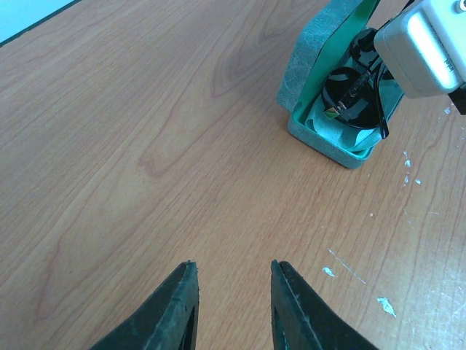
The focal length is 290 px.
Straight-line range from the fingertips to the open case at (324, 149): 152 mm.
